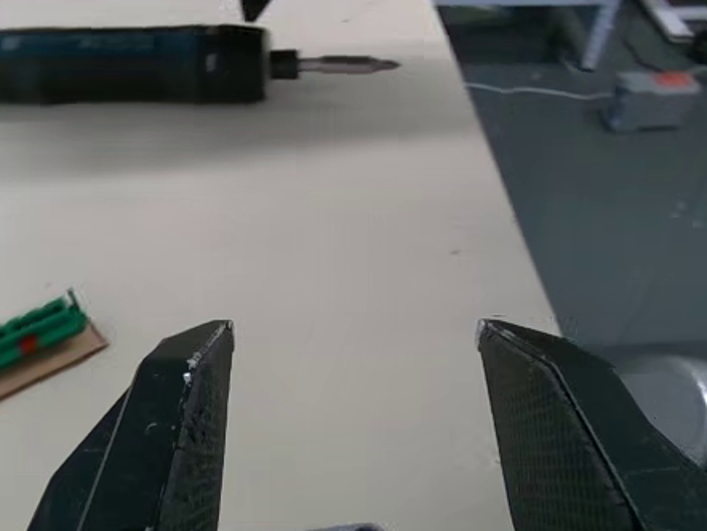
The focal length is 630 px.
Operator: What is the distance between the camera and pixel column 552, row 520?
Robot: 0.073 meters
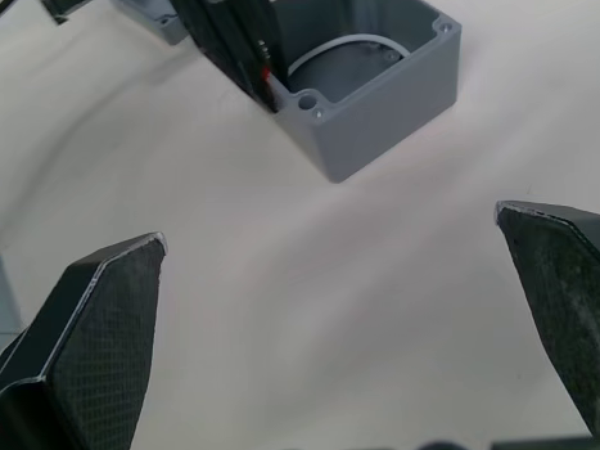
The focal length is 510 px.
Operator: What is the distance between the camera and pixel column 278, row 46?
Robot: 0.195 meters
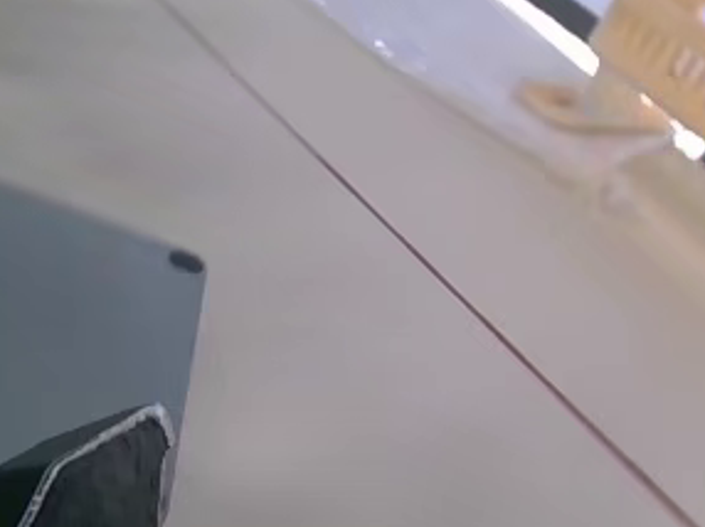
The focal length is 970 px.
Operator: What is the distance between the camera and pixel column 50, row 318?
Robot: 0.148 meters
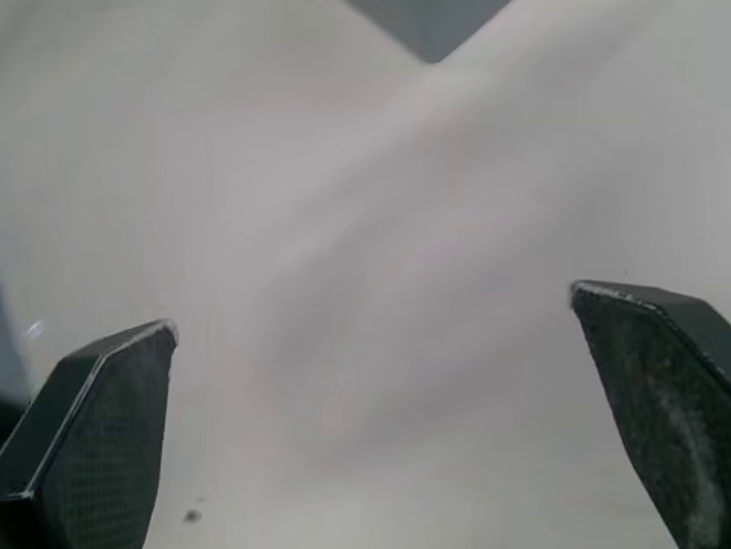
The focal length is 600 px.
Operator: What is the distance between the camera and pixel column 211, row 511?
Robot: 0.151 meters
